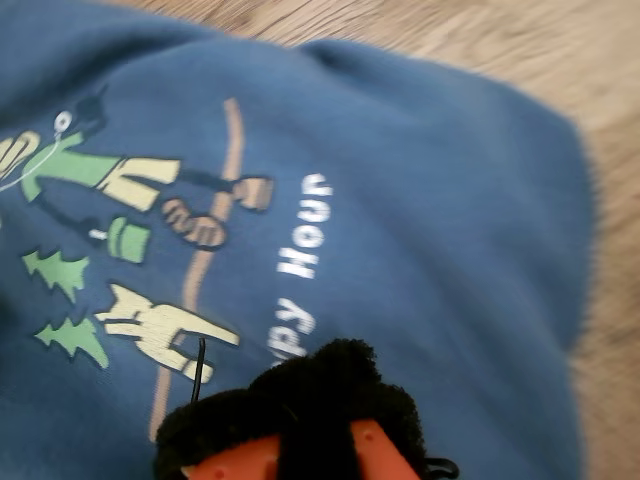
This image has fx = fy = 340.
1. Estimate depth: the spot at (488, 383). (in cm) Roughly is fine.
11 centimeters
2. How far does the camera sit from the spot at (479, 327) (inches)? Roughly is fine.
4 inches
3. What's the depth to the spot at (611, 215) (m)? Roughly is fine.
0.13 meters
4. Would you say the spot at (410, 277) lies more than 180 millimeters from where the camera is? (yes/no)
No
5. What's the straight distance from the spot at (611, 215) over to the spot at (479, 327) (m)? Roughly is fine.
0.08 meters
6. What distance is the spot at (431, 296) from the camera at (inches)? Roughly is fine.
4 inches
